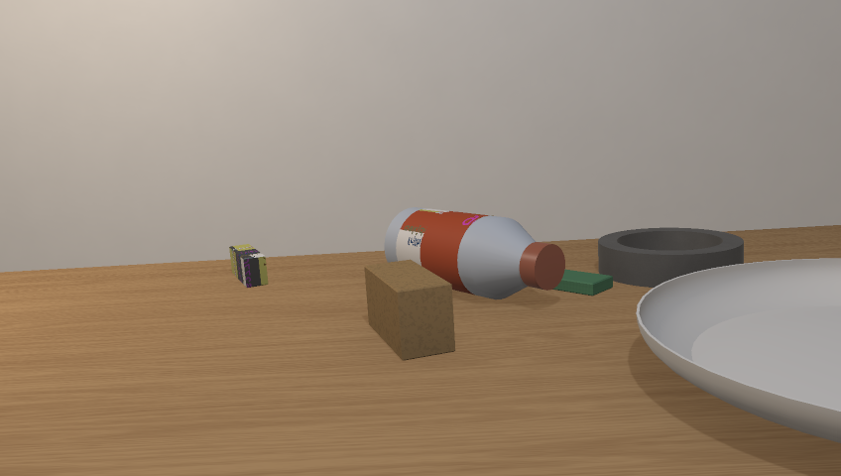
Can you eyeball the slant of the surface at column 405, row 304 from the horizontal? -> 90 degrees.
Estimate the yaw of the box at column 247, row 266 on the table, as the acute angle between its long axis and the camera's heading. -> 24 degrees.
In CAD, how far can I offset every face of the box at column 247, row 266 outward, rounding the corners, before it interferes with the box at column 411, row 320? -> 15.6 cm.
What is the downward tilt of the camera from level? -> 11 degrees.
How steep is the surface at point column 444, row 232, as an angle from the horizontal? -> 49 degrees.
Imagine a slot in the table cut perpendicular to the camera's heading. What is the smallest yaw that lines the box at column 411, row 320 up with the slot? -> 71 degrees.
